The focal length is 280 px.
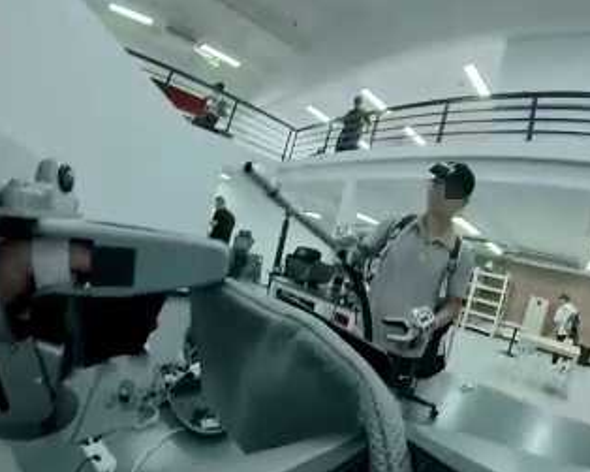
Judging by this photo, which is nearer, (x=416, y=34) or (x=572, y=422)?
(x=572, y=422)

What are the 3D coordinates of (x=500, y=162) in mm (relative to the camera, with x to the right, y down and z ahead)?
(2141, -905, 2545)

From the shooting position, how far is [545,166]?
83.60 inches

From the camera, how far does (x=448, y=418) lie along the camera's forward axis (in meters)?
1.631

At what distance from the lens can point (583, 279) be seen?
387.7cm

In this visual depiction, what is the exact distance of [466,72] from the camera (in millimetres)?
4761

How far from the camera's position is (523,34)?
277.7cm

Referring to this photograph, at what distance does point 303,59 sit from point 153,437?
7.284 m

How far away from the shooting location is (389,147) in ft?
12.479

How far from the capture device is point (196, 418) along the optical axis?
1416mm

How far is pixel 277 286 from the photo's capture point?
8.655ft

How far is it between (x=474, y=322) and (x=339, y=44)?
22.193ft

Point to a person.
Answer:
(429, 286)

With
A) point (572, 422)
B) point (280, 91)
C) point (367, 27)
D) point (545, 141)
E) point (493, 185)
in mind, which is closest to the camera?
point (572, 422)

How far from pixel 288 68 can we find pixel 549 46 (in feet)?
19.027

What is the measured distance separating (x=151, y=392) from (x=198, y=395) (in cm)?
28.2

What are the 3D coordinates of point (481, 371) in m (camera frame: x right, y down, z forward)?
(2.752, 2.054, 3.330)

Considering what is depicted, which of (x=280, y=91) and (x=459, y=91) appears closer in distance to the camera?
(x=459, y=91)
